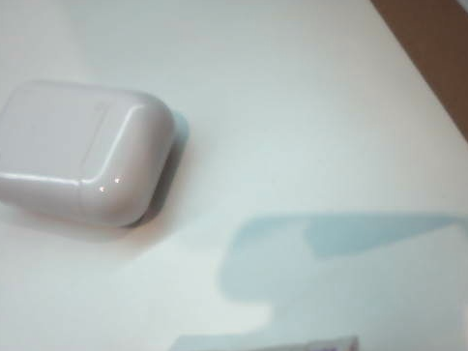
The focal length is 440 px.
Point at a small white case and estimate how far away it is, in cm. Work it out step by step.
Position in the image: (74, 152)
Opposite edges: (69, 220), (86, 85)
Size in pixels = √((86 − 69)² + (220 − 85)²) = 136 px
Physical size ≈ 4.1 cm
Depth = focal length × physical size ÷ size in pixels = 440 × 4.1 ÷ 136 = 13.3 cm
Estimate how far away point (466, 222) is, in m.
0.13
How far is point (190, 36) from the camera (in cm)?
16.3
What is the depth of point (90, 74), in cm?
16.1
